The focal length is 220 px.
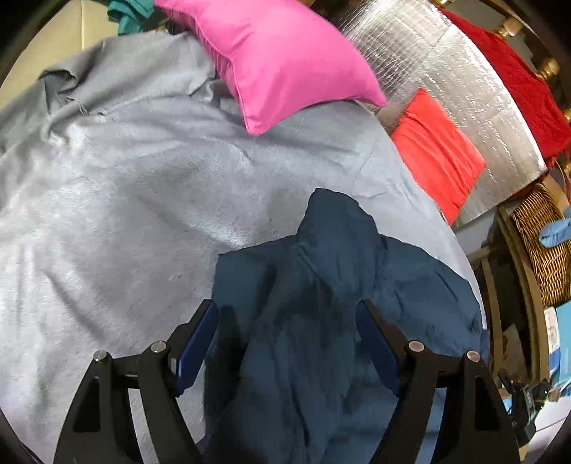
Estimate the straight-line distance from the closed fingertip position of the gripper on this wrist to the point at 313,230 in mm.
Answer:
58

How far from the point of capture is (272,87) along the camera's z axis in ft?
0.68

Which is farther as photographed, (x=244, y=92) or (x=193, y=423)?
(x=244, y=92)

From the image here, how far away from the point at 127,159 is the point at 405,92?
0.87m

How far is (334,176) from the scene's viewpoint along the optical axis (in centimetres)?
32.8

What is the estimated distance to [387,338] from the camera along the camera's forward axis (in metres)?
0.08

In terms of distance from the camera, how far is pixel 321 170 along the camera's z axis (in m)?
0.31

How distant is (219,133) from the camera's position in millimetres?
241

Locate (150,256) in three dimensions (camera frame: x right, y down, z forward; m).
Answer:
(-0.104, 0.008, 0.146)

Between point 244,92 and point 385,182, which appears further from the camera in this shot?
point 385,182

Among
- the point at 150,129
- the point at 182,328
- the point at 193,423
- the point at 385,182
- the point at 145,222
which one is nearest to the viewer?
the point at 182,328

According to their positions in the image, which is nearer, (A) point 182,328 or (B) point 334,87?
(A) point 182,328

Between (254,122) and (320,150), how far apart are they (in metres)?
0.16

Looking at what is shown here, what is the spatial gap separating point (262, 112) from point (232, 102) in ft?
0.41

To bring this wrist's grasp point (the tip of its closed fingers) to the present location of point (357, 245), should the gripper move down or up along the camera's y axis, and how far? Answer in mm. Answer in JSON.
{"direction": "up", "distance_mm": 35}

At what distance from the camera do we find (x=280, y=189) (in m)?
0.25

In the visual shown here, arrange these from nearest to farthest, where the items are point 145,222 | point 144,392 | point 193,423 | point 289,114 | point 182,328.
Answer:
point 144,392, point 182,328, point 193,423, point 145,222, point 289,114

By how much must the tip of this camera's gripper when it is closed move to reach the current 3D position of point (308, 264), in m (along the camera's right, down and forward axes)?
(0.016, -0.022, 0.018)

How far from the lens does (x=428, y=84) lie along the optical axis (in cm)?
50.1

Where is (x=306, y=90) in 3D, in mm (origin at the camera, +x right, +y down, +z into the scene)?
(26, -203, 232)

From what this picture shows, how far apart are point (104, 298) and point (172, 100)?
0.909 feet

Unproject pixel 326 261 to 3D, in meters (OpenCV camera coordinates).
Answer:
(0.028, 0.011, 0.149)

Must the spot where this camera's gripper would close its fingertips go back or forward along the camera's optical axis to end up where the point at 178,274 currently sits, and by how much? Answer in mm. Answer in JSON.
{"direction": "forward", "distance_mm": 21}

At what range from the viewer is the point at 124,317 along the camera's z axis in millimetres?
116

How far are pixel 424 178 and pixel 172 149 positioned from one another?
68.6 cm

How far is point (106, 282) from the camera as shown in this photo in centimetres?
11.9
